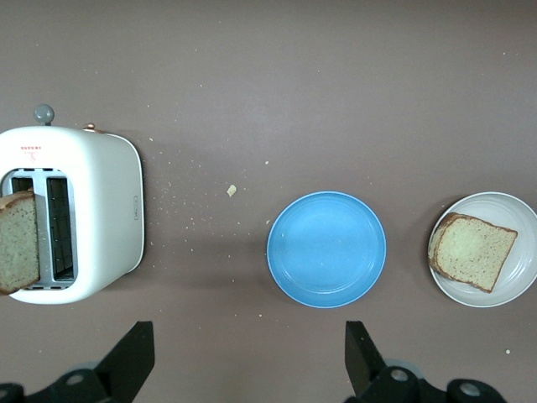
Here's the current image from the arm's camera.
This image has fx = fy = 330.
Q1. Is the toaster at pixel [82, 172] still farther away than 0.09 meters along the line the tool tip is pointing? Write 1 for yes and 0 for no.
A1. 1

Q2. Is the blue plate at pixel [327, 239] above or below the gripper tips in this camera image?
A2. The blue plate at pixel [327, 239] appears above the gripper tips in the camera image.

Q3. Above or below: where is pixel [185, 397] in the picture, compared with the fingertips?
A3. Pixel [185, 397] appears below the fingertips in the picture.

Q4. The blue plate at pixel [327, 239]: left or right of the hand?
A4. My answer: right.

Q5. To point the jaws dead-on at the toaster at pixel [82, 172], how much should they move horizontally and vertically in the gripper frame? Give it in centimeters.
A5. Move 21.7 centimeters to the left and 8.1 centimeters up.

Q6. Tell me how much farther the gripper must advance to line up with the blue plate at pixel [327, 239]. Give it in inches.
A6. Roughly 15.3 inches.

